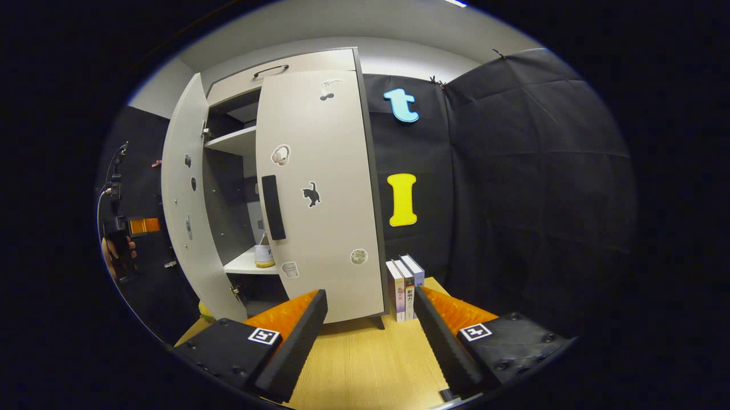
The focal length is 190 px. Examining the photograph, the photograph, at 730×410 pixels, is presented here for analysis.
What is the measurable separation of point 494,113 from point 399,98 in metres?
0.572

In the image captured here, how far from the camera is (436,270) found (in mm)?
1060

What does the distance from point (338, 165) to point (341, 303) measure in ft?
1.361

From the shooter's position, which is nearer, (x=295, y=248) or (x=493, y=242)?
(x=295, y=248)

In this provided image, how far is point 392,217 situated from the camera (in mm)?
953

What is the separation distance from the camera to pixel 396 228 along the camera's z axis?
96.6 cm

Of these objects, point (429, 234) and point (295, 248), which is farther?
point (429, 234)

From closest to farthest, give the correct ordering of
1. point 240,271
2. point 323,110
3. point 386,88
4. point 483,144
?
point 323,110
point 240,271
point 483,144
point 386,88

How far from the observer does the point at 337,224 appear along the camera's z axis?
0.408 meters

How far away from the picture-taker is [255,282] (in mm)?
585

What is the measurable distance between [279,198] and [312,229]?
4.34 inches

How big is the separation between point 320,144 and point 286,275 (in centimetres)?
36.9

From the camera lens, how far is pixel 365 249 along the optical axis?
0.432m

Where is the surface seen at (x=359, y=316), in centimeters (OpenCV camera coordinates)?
(-2.2, 36.9, 46.2)

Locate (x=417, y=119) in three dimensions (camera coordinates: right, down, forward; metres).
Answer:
(0.308, -0.610, 0.931)

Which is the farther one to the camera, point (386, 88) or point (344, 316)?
point (386, 88)

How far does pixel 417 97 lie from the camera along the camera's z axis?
92.0cm

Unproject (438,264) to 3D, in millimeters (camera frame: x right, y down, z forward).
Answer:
(464, 400, 1057)

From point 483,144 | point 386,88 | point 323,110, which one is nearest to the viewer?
point 323,110

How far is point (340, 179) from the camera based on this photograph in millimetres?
397

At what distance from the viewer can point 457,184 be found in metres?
0.986

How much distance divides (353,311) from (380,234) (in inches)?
10.99

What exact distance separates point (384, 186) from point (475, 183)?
51.1 cm
